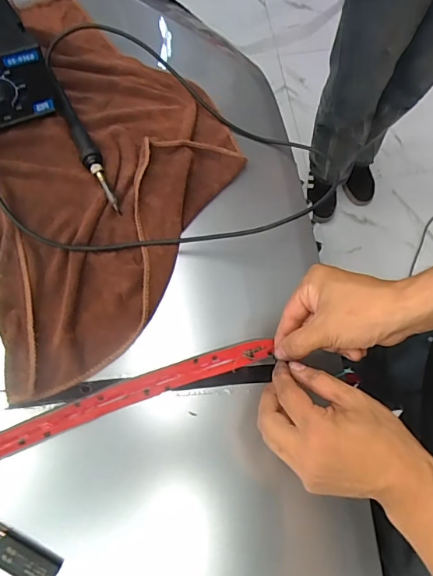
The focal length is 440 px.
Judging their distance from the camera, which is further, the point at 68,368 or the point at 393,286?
the point at 68,368

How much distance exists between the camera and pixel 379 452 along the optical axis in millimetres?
343

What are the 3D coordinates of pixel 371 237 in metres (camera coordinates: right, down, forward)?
(0.542, -0.175, 1.540)

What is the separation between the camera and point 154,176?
0.504 meters

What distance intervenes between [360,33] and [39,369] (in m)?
0.952

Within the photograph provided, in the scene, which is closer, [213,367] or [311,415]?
[311,415]

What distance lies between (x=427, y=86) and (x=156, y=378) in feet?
3.721

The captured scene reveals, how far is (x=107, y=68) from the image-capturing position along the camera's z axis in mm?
566

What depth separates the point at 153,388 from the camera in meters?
0.421

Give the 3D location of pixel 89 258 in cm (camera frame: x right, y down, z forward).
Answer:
(-13.2, -3.1, 46.1)

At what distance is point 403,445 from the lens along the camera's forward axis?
1.162 feet

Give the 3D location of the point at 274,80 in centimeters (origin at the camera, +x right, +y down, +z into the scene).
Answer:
(23.8, -85.0, 180.4)

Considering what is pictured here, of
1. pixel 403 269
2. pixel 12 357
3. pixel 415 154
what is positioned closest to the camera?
pixel 12 357

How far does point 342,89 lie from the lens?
1125 mm

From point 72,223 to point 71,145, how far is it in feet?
0.321

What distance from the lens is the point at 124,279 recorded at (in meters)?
0.457

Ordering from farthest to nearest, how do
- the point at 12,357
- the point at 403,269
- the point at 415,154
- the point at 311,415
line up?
the point at 415,154
the point at 403,269
the point at 12,357
the point at 311,415

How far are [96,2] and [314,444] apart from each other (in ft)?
2.149

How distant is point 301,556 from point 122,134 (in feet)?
4.892

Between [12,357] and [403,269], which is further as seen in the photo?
[403,269]

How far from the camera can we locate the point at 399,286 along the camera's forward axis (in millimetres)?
368

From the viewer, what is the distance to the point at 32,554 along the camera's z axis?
0.362m

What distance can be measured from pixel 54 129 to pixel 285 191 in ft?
0.950
